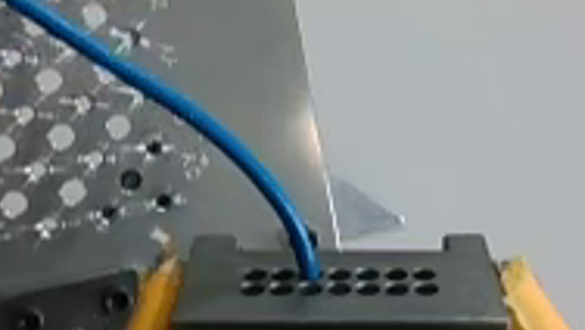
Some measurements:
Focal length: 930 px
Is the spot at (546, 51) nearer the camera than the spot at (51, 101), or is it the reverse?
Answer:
spot at (51, 101)
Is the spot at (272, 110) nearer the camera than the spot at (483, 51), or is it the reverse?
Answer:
spot at (272, 110)
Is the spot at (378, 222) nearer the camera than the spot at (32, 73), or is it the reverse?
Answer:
spot at (32, 73)
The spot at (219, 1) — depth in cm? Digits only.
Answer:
34.1
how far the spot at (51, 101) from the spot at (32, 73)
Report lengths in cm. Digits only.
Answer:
1.1
